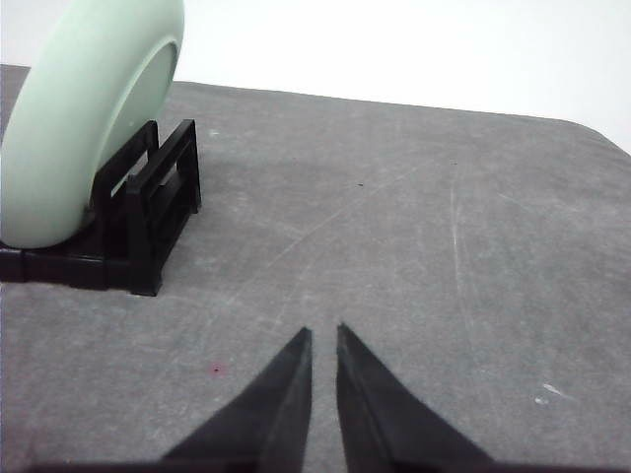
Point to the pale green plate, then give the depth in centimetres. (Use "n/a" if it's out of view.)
85,122, 21.2 cm

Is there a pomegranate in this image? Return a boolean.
false

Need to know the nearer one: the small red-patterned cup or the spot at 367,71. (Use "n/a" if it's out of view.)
n/a

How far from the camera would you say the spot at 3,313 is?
26.4 cm

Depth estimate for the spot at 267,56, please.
65.9 cm

